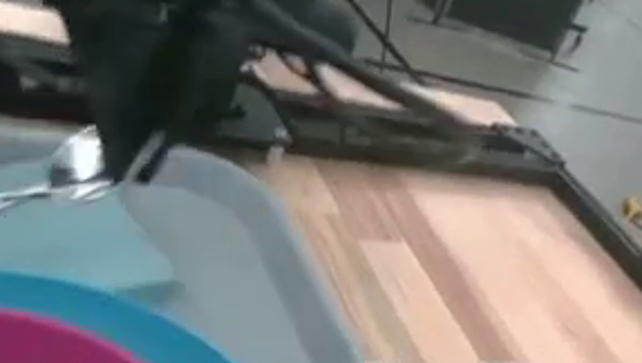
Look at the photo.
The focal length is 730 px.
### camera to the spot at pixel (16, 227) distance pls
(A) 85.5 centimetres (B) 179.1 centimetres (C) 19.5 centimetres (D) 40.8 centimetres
(D) 40.8 centimetres

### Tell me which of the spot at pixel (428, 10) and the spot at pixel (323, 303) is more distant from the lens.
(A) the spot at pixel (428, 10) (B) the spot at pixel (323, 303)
(A) the spot at pixel (428, 10)

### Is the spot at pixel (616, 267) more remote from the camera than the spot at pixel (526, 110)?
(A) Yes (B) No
(B) No

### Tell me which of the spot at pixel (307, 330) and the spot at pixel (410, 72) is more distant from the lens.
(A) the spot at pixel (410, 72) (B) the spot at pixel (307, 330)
(A) the spot at pixel (410, 72)

